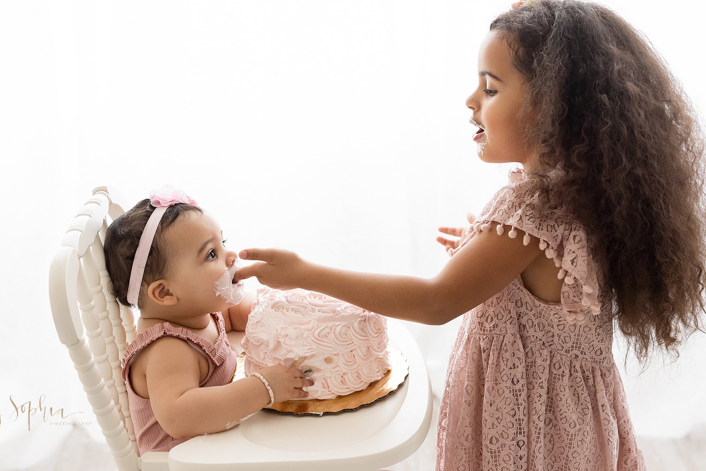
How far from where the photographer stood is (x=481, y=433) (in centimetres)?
113

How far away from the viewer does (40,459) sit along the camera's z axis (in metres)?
1.92

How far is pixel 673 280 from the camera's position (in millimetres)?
998

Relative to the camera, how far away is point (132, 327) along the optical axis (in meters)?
1.16

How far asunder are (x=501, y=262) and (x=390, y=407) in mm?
254

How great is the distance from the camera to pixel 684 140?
3.28ft

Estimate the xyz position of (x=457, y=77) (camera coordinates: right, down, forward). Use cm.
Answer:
(27, -41, 184)

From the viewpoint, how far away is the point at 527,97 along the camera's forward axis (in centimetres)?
98

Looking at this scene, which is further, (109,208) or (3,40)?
(3,40)

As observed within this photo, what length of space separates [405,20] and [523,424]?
1.09 m

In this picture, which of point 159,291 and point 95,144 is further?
point 95,144

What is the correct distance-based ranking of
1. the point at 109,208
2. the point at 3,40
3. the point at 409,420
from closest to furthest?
1. the point at 409,420
2. the point at 109,208
3. the point at 3,40

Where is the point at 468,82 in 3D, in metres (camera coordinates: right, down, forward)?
(0.30, -0.40, 1.84)

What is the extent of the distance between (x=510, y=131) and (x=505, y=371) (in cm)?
36

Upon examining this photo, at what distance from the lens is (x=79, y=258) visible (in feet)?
3.04

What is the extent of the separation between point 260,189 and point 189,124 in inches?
9.9

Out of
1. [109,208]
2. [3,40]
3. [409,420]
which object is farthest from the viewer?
[3,40]

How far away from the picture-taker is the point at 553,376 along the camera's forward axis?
1.09 meters

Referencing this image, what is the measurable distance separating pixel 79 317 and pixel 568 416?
0.72 metres

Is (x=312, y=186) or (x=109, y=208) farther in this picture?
(x=312, y=186)

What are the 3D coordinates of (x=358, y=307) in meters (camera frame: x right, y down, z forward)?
(0.01, 0.10, 1.02)

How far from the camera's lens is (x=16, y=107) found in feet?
5.74

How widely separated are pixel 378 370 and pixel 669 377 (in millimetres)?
1369
